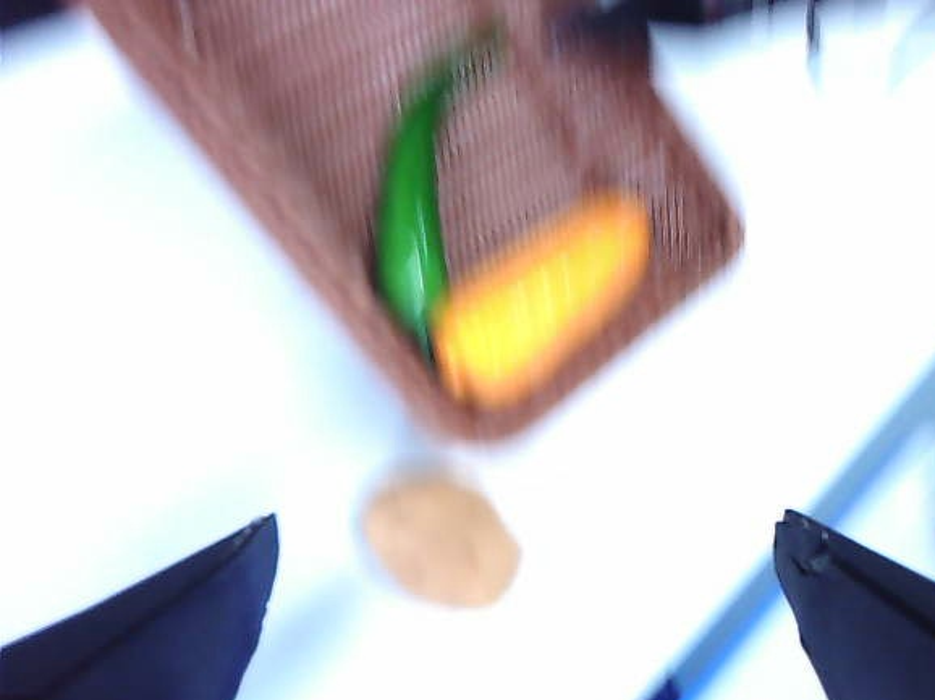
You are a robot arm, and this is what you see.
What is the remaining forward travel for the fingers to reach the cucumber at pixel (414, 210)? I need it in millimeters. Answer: 256 mm.
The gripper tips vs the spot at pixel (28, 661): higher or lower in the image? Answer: In the image, the gripper tips appear higher than the spot at pixel (28, 661).
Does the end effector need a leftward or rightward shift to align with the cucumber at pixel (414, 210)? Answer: Easy: left.
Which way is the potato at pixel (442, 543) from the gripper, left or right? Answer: Going by the photo, left.
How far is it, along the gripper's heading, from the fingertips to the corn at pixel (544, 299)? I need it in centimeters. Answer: 24.1 cm ahead.
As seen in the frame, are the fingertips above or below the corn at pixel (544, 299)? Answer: In the frame, the fingertips are below the corn at pixel (544, 299).
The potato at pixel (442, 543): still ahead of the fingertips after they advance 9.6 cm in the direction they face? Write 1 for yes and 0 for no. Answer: 1
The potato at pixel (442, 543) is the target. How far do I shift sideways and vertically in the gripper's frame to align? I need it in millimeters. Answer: It's 46 mm to the left and 141 mm down in the gripper's frame.
